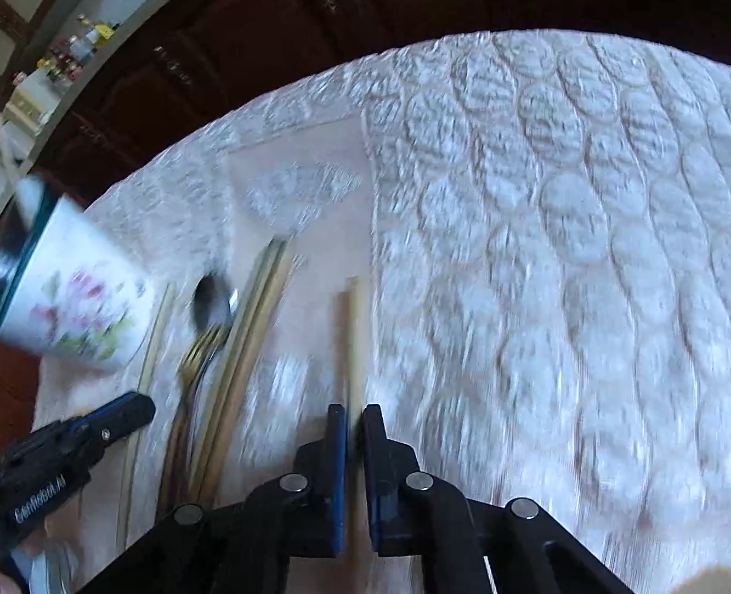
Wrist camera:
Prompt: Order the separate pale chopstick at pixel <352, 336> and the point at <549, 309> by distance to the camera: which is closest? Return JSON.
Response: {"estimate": "point at <549, 309>"}

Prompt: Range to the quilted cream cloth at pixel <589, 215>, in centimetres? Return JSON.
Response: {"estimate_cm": 12.0}

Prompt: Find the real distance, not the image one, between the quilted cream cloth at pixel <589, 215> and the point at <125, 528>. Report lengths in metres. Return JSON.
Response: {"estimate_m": 0.309}

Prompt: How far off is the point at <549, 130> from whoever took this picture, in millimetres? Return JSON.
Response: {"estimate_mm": 127}

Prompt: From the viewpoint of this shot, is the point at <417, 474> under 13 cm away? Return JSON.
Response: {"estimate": true}

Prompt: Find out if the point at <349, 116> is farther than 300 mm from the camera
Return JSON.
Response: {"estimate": false}

